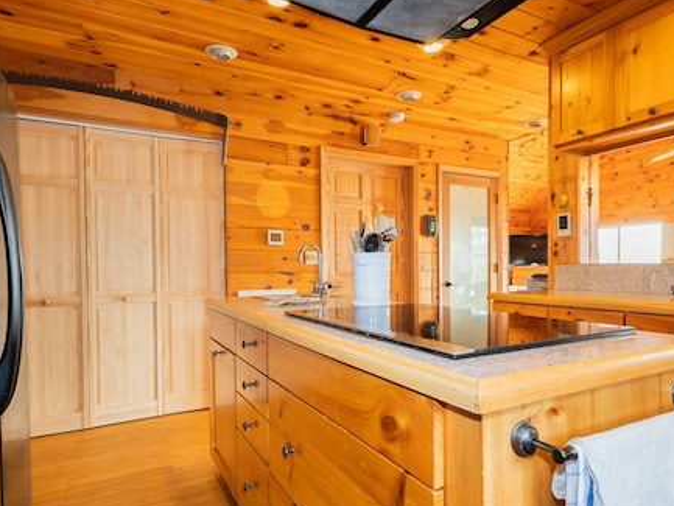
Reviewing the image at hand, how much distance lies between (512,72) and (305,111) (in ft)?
5.43

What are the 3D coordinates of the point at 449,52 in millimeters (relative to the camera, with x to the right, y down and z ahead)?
(733, -1298, 2874)

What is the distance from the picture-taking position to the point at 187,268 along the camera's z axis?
336 cm

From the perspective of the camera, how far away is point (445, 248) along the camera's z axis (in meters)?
4.42

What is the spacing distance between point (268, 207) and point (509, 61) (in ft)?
6.83

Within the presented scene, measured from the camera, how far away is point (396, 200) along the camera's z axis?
169 inches

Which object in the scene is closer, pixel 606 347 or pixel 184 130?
pixel 606 347

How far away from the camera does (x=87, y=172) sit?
3060 mm

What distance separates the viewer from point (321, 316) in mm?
1255

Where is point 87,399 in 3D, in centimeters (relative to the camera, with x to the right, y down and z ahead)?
(-173, 103, 300)

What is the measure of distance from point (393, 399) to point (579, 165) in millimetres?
2603

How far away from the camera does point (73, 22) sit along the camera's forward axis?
2531 millimetres

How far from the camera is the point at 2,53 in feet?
9.27

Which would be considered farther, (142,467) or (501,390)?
(142,467)

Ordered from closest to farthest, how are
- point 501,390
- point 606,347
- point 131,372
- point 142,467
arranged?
point 501,390
point 606,347
point 142,467
point 131,372

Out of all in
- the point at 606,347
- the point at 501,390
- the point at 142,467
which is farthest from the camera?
the point at 142,467

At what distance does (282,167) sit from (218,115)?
0.63 m

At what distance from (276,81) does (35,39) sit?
1.50m

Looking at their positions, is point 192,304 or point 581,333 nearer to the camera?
point 581,333

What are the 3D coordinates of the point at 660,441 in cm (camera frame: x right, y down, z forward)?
(53, 31, 69)

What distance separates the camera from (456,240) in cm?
453

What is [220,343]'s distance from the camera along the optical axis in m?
1.96

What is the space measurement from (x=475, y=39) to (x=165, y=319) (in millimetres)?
2860
